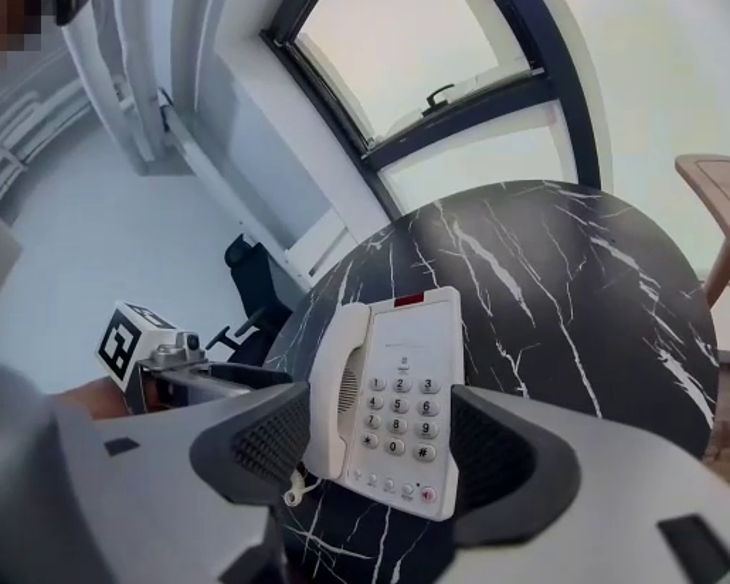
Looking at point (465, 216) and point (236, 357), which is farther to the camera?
point (236, 357)

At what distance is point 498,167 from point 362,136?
2.178 ft

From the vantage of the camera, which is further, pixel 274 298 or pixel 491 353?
pixel 274 298

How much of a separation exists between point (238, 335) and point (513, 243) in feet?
4.177

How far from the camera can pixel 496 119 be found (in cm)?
53.7

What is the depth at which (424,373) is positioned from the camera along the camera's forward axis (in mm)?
183

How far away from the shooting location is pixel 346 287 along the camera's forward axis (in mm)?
536

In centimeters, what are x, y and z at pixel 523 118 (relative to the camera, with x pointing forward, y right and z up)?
(48.0, 52.1, 57.6)

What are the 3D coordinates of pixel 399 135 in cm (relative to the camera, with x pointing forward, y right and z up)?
(80.3, 14.3, 68.7)

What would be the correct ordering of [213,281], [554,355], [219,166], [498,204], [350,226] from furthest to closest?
1. [213,281]
2. [219,166]
3. [350,226]
4. [498,204]
5. [554,355]

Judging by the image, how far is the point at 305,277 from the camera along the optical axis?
72.6cm

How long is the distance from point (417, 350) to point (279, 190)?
50.49 inches

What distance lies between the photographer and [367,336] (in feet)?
0.819

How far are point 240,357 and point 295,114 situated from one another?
58.07 inches

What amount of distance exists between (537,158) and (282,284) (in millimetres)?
1627

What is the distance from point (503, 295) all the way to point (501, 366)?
98mm

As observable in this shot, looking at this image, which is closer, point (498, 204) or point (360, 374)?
point (360, 374)

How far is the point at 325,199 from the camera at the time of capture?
3.109ft

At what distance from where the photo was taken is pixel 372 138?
0.937 m

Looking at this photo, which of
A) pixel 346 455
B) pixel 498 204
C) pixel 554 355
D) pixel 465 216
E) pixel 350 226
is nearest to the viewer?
pixel 554 355

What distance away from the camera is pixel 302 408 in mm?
87

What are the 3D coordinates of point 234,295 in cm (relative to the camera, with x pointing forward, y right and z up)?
(164.3, -108.5, -3.4)

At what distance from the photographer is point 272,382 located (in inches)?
9.03
